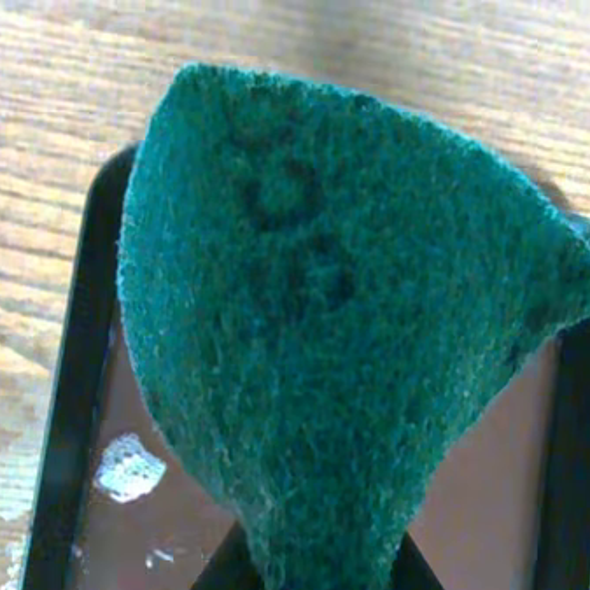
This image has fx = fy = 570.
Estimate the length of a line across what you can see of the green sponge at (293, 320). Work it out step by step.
Real size ≈ 5.4 cm
Opposite edges: (183, 465), (441, 127)
Size in pixels = √((441 - 183)² + (465 - 127)²) = 425 px
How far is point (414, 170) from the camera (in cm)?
6.5
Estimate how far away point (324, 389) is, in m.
0.066
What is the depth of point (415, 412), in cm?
6.7
